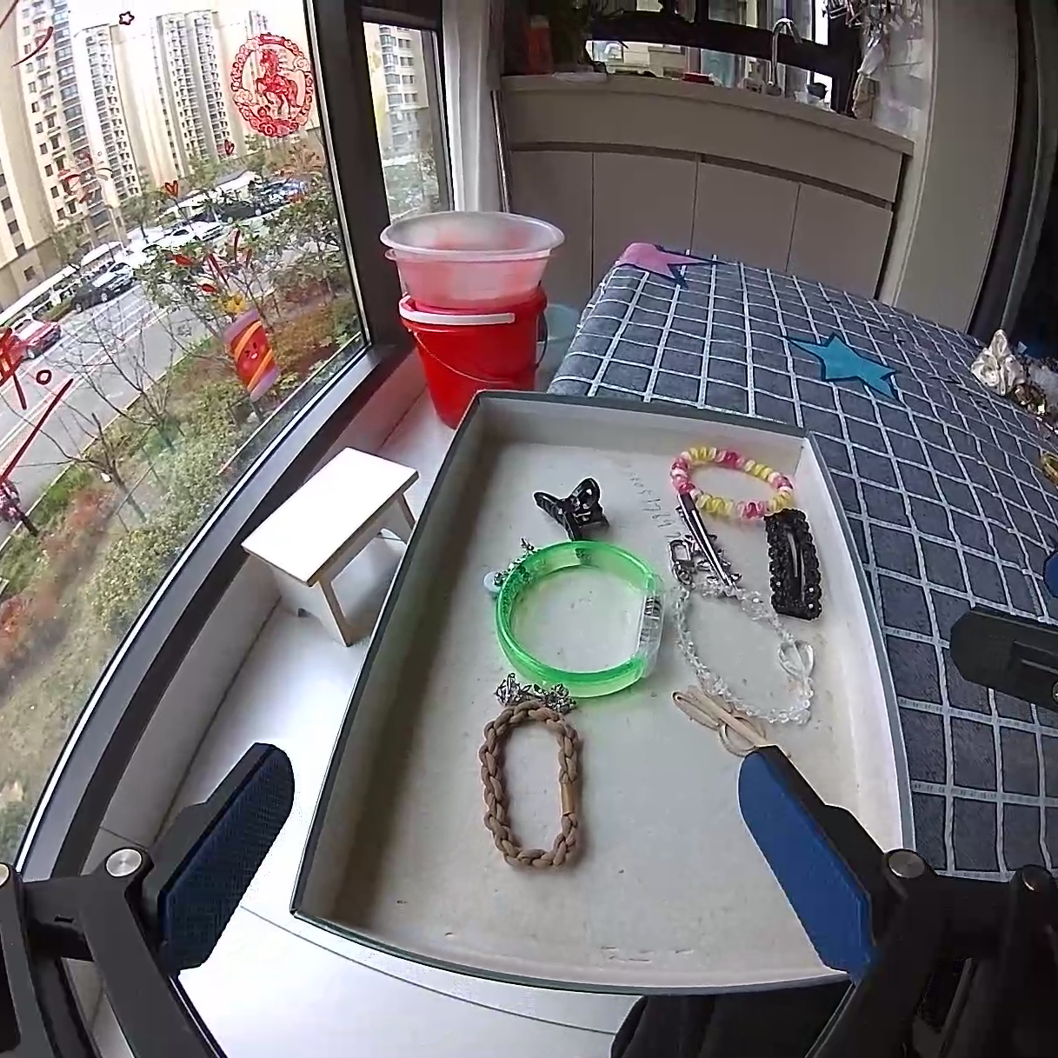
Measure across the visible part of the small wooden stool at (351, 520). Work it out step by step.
Actual span ≈ 30.8 cm
Edges: (291, 603), (394, 463)
Span in pixels = √((394 - 291)² + (603 - 463)²) = 174 px
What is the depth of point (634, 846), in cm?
17.9
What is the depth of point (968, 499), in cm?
29.6
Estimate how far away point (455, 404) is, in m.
1.215
